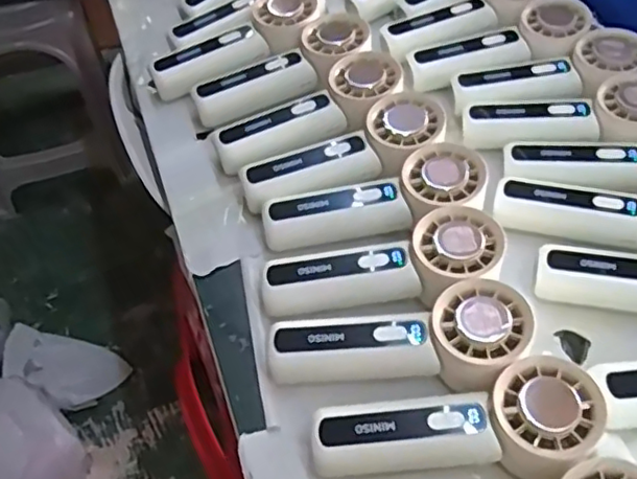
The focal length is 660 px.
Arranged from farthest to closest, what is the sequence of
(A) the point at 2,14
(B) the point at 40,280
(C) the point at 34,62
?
(C) the point at 34,62, (B) the point at 40,280, (A) the point at 2,14

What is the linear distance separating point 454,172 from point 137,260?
1053mm

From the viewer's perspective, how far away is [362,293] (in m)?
0.43

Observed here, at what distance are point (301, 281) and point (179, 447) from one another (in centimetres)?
82.7

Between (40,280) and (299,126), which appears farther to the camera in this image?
(40,280)

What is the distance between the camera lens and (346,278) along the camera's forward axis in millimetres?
427

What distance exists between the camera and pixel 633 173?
0.48 m

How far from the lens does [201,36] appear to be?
1.954ft

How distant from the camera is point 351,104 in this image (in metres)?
0.52

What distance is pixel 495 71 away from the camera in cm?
56.5

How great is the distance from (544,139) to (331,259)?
8.27 inches

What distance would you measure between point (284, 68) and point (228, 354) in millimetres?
257

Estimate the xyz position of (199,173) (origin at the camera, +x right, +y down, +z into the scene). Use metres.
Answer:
(-0.097, -0.054, 0.536)

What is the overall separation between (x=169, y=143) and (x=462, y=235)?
0.27m

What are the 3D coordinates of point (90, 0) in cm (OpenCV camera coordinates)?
(-45.1, -47.2, 129.8)

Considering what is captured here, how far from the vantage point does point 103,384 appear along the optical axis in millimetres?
1197

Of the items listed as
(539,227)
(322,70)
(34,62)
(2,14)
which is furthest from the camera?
(34,62)

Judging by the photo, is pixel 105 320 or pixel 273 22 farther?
pixel 105 320

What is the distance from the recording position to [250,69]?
56.1cm

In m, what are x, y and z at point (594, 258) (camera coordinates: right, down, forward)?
(0.184, 0.013, 0.438)

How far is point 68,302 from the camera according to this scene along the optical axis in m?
1.35

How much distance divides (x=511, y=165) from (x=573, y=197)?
0.05 metres

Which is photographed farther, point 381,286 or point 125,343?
point 125,343
